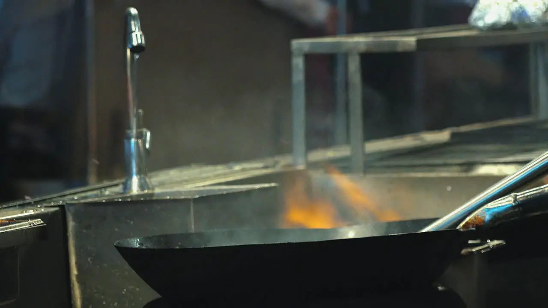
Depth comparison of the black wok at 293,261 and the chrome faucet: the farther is the chrome faucet.
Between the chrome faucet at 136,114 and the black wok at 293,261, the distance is 0.5m.
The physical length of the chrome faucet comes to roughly 0.3m.
